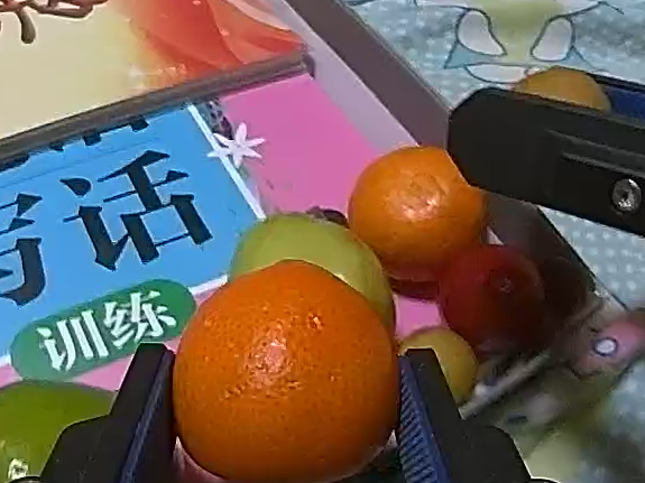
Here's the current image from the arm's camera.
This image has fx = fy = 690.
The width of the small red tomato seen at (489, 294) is 0.027 meters.
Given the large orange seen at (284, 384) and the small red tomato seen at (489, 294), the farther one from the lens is the small red tomato.
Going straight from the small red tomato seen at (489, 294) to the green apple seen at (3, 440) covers 0.114 meters.
